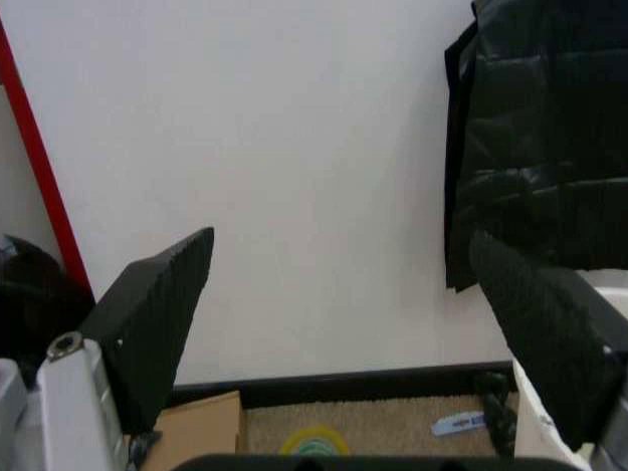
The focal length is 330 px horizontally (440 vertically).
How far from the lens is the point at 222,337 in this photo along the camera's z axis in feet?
1.759

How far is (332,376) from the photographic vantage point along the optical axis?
553mm

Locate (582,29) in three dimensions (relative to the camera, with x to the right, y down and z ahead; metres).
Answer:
(0.305, -0.175, 0.369)

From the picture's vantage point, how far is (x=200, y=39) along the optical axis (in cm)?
40.6

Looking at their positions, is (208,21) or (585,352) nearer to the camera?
(585,352)

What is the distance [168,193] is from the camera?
467 millimetres

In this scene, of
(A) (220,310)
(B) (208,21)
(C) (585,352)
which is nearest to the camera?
(C) (585,352)

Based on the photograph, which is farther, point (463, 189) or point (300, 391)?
point (300, 391)

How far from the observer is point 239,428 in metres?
0.519

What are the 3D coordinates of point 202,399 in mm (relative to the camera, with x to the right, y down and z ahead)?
(-197, 218, 573)

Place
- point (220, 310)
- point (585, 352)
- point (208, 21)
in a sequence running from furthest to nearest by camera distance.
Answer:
1. point (220, 310)
2. point (208, 21)
3. point (585, 352)

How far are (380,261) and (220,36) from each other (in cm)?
31.5

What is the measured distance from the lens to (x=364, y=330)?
0.526 meters

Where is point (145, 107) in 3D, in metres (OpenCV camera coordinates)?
(-0.225, -0.127, 0.433)

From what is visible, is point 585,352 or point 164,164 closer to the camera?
point 585,352

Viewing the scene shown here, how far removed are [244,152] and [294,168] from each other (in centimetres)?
7.1

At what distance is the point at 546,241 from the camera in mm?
467

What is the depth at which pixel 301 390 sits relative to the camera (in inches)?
22.09

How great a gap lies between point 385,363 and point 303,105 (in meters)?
0.338

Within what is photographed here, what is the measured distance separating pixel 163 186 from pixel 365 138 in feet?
0.946

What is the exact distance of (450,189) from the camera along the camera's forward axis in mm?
448

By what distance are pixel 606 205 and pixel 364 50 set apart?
37.1 centimetres

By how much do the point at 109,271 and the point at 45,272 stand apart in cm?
20.5
